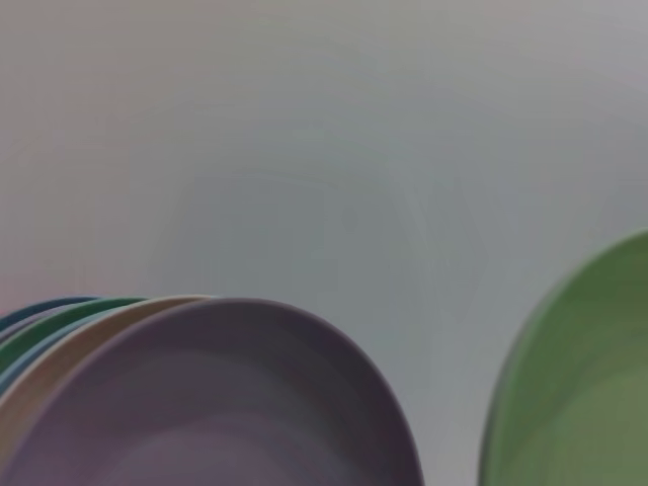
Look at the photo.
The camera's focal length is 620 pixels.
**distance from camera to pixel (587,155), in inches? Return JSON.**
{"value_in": 20.7}

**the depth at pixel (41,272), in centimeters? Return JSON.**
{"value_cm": 40.8}

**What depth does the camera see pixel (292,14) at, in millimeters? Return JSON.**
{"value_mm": 468}

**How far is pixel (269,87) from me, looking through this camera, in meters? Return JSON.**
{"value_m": 0.462}

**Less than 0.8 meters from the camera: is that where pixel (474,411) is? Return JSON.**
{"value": true}

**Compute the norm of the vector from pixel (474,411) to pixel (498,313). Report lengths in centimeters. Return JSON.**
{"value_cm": 7.8}

